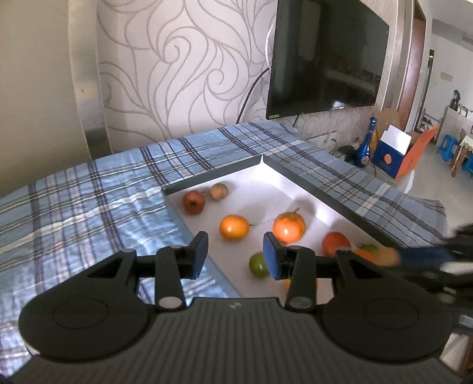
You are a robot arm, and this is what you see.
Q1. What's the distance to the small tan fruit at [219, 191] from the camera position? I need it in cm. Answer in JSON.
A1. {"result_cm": 31.0}

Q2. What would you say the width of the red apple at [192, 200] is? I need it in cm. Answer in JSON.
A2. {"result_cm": 3.0}

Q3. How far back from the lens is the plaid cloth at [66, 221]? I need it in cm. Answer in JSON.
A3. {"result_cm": 25.9}

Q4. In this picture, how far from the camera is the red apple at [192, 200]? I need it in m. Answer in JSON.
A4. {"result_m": 0.284}

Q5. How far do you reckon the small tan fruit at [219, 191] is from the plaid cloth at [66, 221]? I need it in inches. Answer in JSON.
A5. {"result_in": 9.6}

